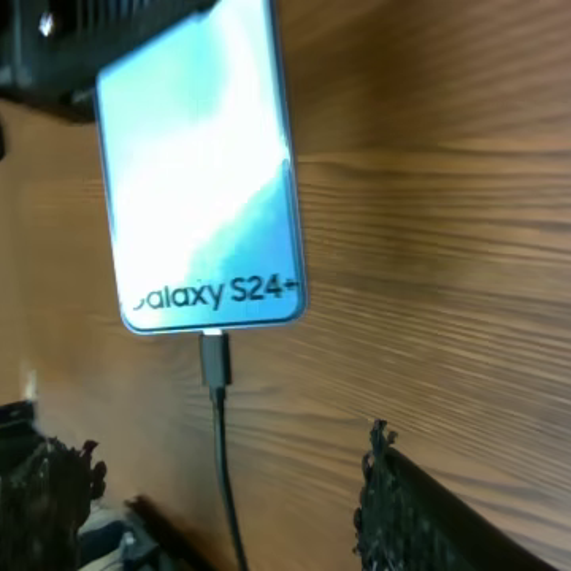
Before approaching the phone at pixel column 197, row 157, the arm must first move 1.2 centimetres to the left and 3.5 centimetres up.
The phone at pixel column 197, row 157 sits 18.5 centimetres from the camera.
